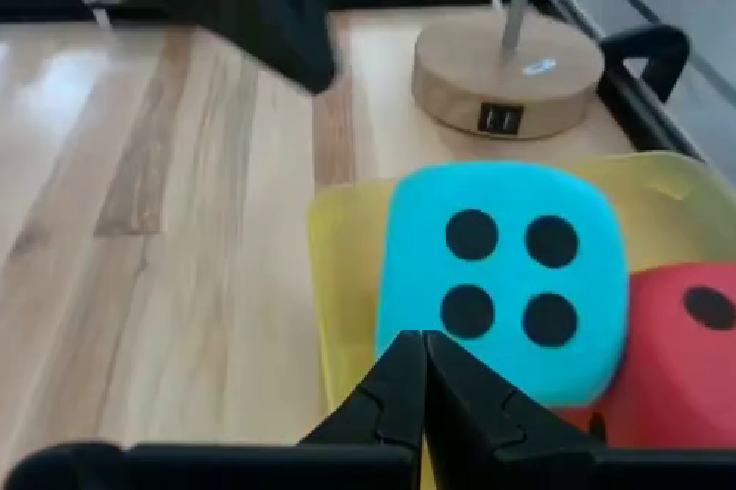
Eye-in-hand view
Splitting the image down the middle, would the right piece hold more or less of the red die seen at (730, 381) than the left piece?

more

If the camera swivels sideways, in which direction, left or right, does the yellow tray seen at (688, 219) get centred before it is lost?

right

